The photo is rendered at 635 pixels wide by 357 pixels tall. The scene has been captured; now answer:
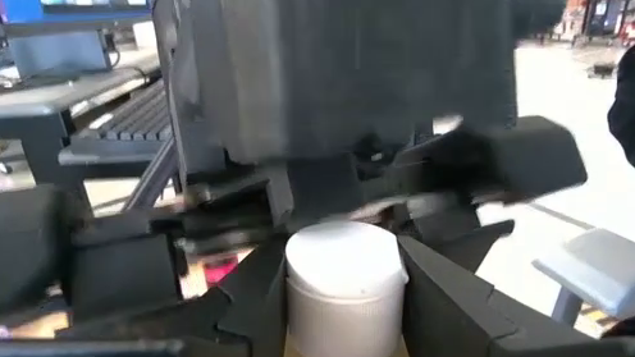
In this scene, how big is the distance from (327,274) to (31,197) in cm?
6.5

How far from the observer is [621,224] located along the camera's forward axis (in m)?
1.916

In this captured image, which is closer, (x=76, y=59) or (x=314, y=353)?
(x=314, y=353)

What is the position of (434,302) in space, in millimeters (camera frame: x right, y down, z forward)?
(22, 23, 78)

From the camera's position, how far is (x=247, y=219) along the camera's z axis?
117mm

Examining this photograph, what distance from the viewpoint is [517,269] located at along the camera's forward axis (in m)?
1.650

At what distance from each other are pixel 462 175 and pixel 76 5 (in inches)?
30.26

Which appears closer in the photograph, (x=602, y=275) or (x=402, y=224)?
(x=402, y=224)

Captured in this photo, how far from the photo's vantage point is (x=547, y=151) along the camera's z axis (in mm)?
126

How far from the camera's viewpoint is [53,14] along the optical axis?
634 mm

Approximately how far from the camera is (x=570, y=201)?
212.6 cm

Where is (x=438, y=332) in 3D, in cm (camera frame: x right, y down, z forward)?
(2.2, 2.8, 7.7)

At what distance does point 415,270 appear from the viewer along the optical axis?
0.288ft

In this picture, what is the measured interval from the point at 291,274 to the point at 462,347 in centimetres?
3.6

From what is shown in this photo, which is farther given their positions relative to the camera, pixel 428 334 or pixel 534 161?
pixel 534 161

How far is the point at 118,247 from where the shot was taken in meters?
0.095

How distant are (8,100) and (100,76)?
182mm

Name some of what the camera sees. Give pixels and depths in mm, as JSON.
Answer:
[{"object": "white cap", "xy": [345, 271], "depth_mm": 86}]
